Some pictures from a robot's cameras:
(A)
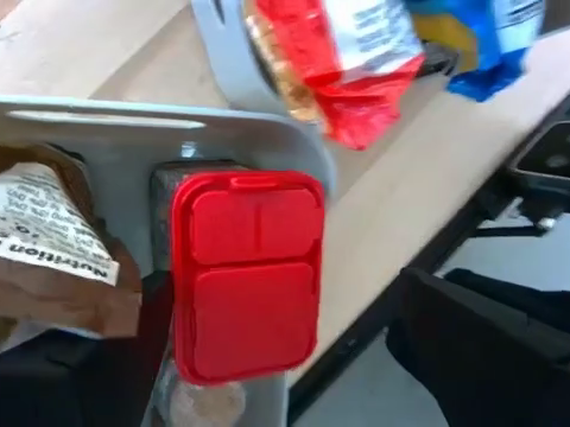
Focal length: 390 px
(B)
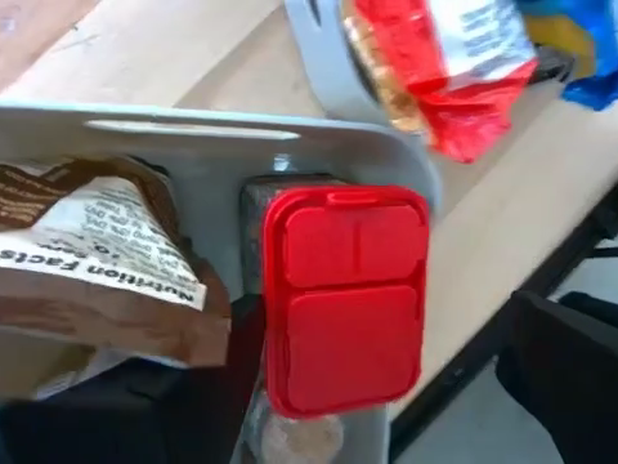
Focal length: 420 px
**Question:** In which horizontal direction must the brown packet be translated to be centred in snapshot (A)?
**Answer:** right

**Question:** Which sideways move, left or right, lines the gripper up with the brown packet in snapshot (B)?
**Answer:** left

